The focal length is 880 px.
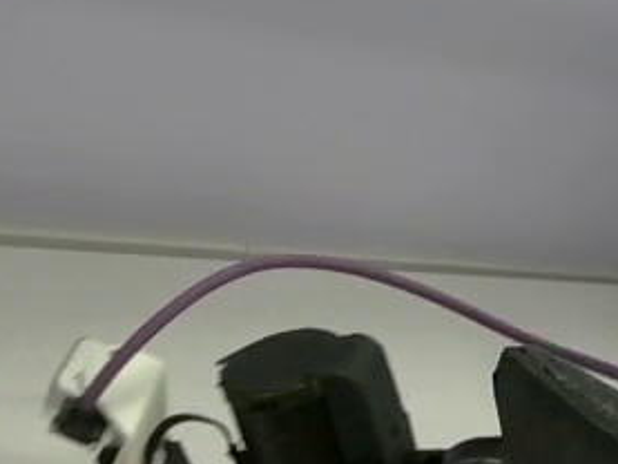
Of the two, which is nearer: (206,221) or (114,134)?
(114,134)

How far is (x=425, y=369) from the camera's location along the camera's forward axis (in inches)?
31.25

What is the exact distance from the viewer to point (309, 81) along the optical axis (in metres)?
0.81

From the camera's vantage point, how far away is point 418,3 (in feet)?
2.63

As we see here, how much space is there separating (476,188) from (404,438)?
0.61 m

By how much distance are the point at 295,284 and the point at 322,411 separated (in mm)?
495

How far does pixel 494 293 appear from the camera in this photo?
0.96 m

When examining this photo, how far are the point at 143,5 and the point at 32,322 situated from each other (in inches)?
10.82

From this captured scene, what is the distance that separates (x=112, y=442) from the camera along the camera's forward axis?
39.0 centimetres

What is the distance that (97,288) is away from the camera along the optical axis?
2.437ft

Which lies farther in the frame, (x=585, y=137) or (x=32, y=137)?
(x=585, y=137)

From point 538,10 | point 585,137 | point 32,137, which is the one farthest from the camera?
point 585,137

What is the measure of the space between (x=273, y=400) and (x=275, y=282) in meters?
0.49

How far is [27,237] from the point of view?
788 millimetres

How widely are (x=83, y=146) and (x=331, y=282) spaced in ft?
0.90

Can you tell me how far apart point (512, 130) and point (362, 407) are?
63.2cm

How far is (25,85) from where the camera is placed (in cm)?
73.1

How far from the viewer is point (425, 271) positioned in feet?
3.16

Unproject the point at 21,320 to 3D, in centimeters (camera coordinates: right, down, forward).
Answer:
(-22.8, 7.0, 67.9)

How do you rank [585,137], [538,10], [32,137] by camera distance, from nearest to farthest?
[32,137] → [538,10] → [585,137]

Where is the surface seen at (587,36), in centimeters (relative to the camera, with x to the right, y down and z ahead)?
(27.6, -19.3, 88.6)

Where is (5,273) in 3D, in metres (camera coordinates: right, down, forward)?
(-0.255, 0.035, 0.722)
